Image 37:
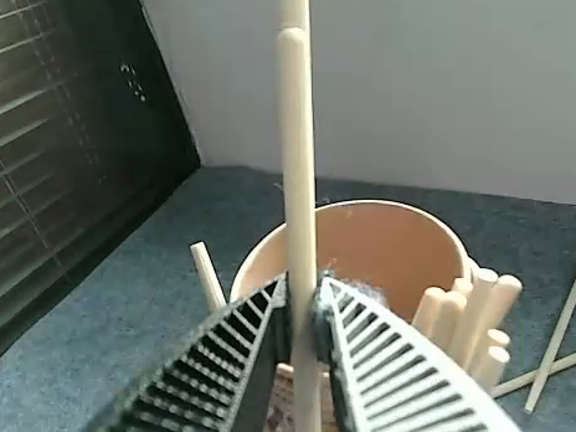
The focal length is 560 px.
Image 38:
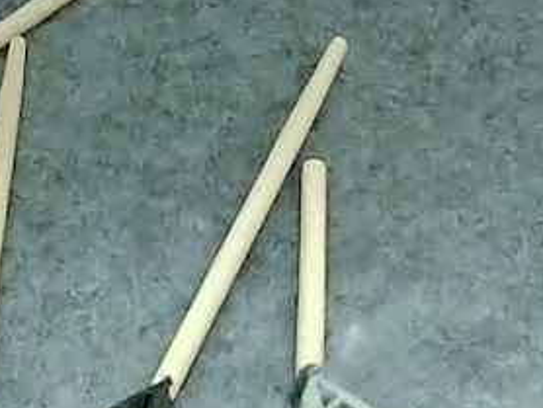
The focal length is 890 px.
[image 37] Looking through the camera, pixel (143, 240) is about 0.531 m away.
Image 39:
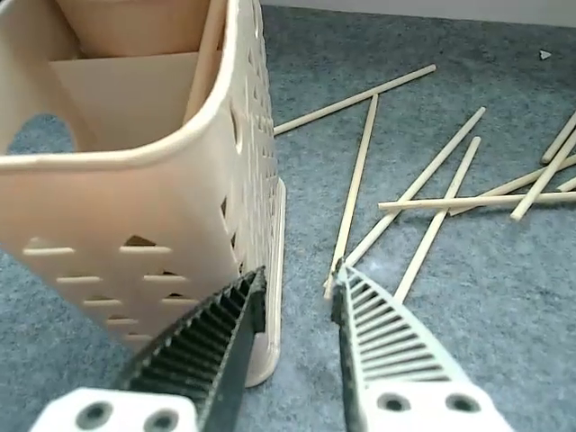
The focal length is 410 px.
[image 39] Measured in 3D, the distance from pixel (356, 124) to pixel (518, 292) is 0.162 m.
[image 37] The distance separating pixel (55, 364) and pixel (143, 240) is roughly 0.142 m.
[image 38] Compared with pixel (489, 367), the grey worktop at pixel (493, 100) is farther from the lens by 0.034 m.
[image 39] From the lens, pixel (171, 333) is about 0.099 m away.
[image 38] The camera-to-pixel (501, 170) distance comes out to 0.215 m.
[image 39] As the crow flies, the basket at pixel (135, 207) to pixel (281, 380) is 0.139 m.
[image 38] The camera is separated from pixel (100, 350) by 0.185 m.
